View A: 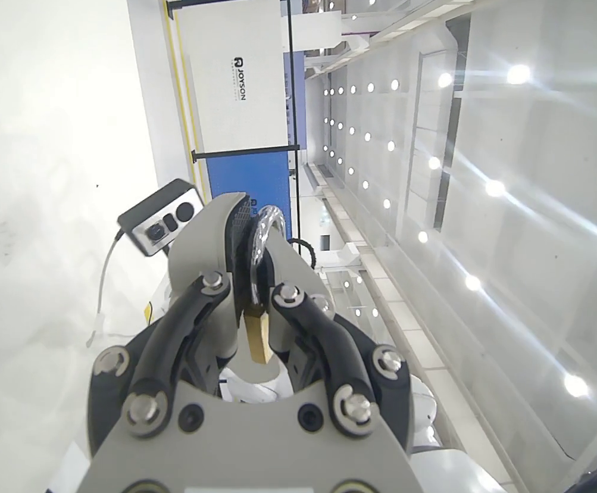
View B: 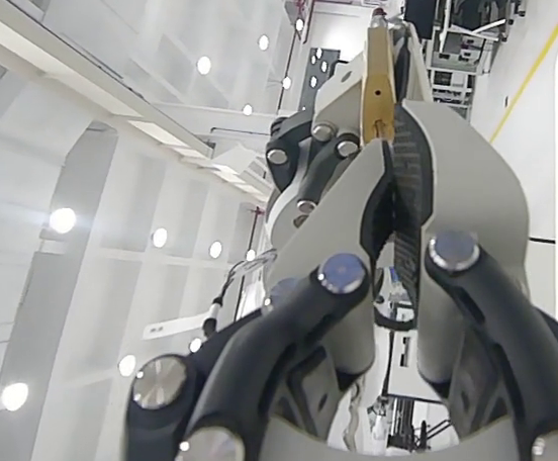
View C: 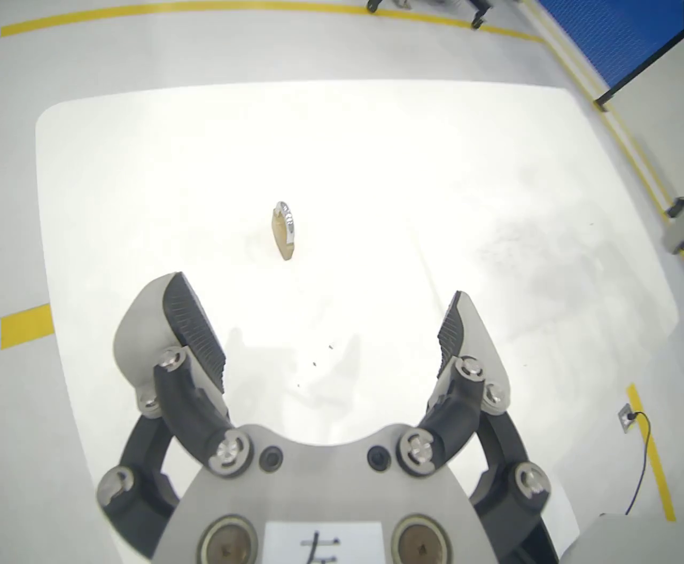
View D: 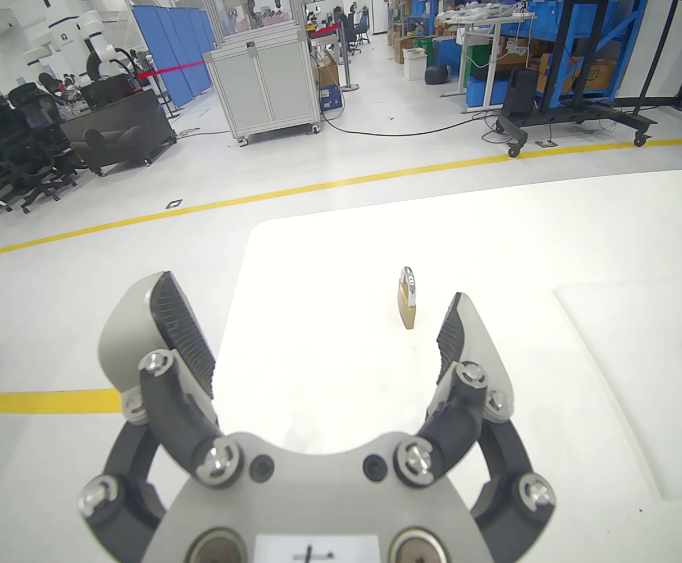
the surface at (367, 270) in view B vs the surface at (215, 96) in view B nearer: surface at (367, 270) in view B
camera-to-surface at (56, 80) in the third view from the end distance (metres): 3.427
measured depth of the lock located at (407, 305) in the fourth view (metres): 0.264
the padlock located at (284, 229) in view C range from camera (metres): 0.223
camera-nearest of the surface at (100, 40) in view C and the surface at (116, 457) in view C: surface at (116, 457) in view C
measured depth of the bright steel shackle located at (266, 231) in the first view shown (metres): 0.120
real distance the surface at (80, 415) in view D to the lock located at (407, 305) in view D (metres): 1.397
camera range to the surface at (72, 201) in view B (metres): 4.212
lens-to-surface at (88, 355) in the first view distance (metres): 0.356
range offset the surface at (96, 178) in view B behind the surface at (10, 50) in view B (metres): 1.188
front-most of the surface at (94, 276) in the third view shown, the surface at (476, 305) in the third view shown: surface at (94, 276) in the third view shown
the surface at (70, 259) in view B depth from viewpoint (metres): 4.195
